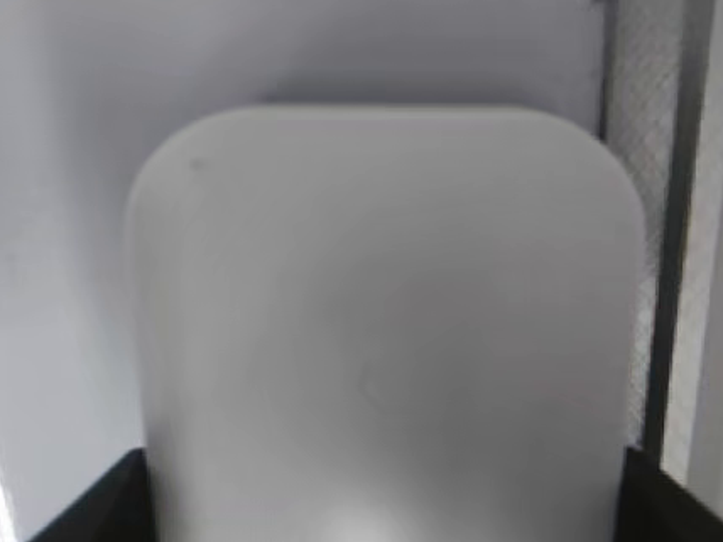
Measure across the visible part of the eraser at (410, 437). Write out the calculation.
Actual span ≈ 6.4 cm
Edge pixels: (147, 437), (625, 437)
Span in the image = 625 - 147 = 478 px
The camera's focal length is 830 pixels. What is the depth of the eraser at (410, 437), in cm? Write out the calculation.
Distance from the camera = focal length * actual span / span in the image = 830 * 6.4 / 478 = 11.1 cm
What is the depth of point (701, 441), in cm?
15.5
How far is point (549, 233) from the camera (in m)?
0.105
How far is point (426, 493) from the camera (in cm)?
11.4
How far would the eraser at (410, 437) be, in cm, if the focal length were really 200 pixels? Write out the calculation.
Distance from the camera = focal length * actual span / span in the image = 200 * 6.4 / 478 = 2.7 cm
